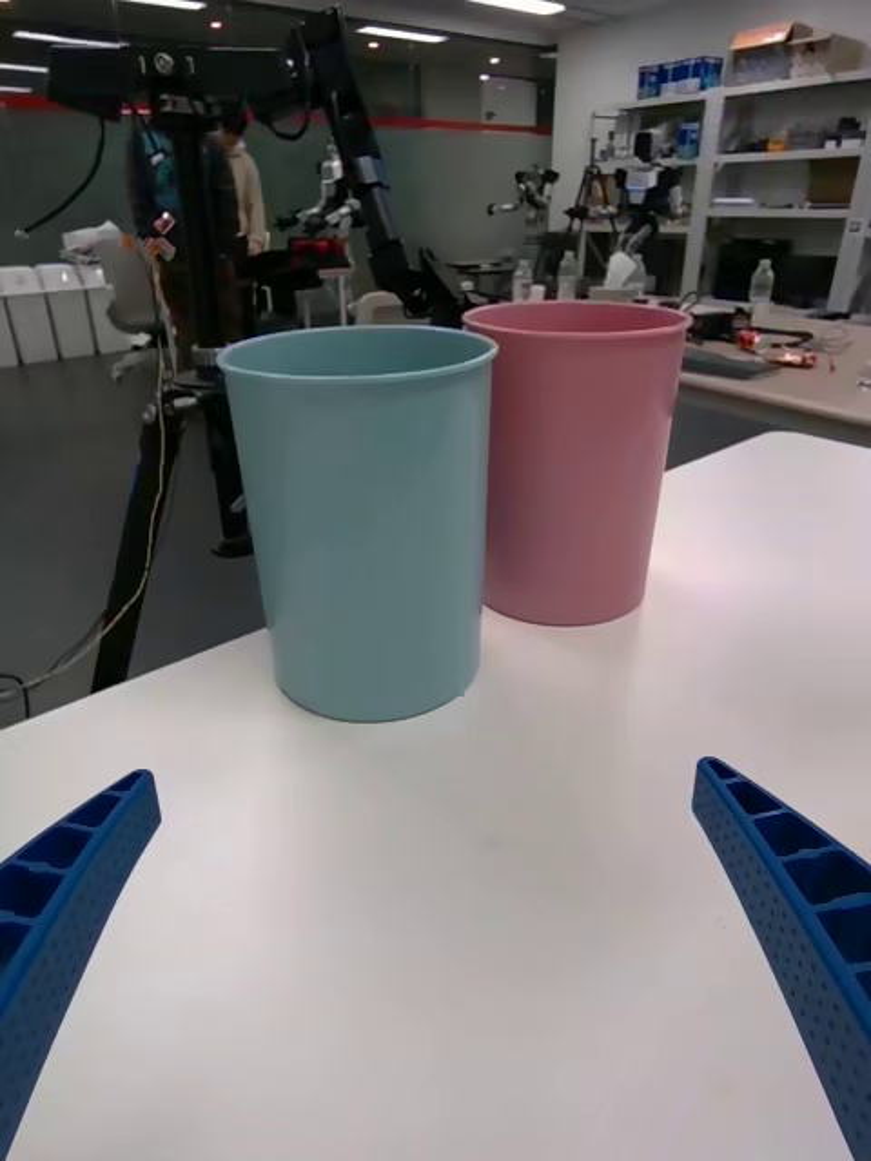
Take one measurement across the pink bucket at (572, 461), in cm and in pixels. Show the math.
Physical span ≈ 26.9 cm
Opposite edges: (576, 300), (576, 626)
Span in pixels = 626 − 300 = 326 px
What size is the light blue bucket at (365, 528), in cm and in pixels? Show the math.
Physical span ≈ 26.8 cm
Opposite edges: (357, 325), (357, 721)
Span in pixels = 721 − 325 = 396 px
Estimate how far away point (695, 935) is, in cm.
32.7
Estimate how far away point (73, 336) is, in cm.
568.3
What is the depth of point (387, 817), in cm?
39.3
